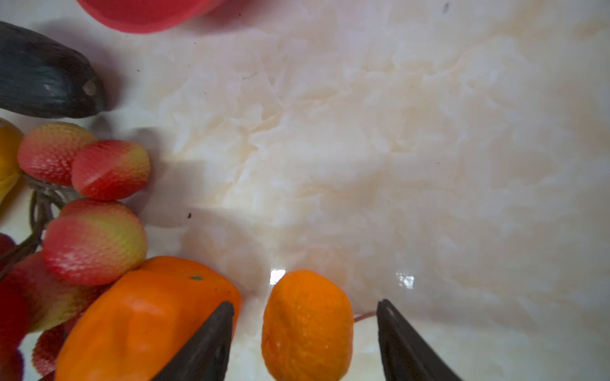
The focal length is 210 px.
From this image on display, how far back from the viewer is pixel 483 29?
11.7 centimetres

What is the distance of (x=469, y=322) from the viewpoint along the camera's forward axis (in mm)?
122

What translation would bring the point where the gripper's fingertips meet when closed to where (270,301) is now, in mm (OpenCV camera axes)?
(-15, -1, 8)

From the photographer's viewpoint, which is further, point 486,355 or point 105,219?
point 486,355

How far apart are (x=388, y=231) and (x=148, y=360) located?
127 millimetres

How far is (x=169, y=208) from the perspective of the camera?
0.493 ft

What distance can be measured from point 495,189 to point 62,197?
0.921 feet

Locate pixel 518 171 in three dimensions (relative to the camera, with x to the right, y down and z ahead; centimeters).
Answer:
(11.6, -1.0, 11.6)

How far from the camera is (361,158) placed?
129 millimetres

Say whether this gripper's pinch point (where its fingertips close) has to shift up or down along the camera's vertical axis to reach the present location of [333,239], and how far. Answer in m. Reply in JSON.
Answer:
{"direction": "up", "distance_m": 0.022}

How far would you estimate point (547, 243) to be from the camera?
115 mm

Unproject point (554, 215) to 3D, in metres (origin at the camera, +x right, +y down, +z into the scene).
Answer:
(0.134, 0.012, 0.114)

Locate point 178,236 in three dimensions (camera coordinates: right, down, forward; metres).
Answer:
(-0.087, 0.030, 0.150)

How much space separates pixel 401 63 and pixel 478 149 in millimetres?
63

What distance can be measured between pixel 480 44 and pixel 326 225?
5.01 inches

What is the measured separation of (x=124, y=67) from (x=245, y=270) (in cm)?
16.0

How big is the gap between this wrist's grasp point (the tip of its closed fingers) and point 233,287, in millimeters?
53

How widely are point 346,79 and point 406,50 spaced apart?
0.119 ft

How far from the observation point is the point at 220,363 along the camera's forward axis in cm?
8.3

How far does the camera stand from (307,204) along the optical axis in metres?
0.135

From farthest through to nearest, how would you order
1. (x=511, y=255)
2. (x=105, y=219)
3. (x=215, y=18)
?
(x=215, y=18) → (x=511, y=255) → (x=105, y=219)

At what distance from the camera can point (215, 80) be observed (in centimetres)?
14.2

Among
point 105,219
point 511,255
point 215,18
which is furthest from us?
point 215,18

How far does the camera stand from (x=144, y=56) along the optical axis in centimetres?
15.0

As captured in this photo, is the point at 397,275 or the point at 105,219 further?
the point at 397,275

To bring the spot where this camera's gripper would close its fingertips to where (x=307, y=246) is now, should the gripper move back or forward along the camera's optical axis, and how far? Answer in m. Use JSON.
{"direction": "forward", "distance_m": 0.041}

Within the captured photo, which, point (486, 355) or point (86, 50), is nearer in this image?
point (486, 355)
